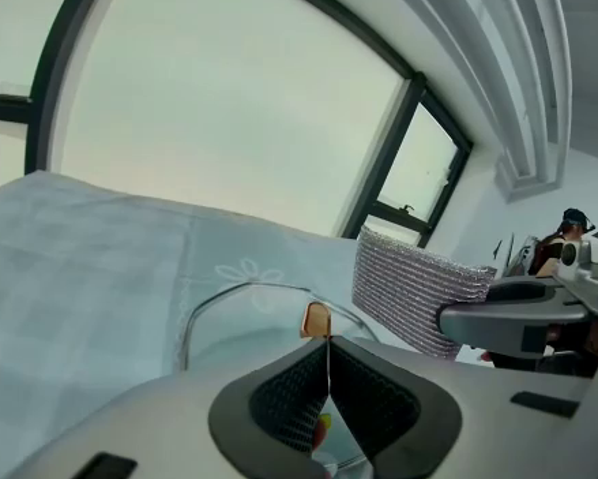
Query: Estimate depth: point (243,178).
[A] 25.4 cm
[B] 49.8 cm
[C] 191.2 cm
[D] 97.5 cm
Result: D
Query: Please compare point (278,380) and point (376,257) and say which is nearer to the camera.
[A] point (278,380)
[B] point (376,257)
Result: A
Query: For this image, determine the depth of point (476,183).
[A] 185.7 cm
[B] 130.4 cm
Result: B
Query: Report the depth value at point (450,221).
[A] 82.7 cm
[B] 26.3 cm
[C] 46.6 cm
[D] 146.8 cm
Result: D
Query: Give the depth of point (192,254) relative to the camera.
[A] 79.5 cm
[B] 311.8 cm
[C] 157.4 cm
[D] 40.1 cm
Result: D
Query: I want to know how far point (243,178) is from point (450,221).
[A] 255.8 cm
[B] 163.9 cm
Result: B
